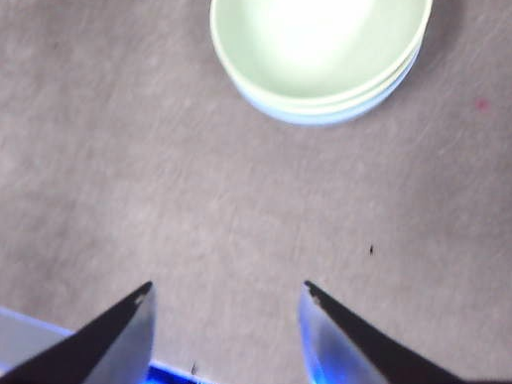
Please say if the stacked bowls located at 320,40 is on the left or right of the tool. right
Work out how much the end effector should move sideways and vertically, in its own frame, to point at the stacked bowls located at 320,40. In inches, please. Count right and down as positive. (3.0, -2.6)
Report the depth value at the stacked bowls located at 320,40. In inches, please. 14.3
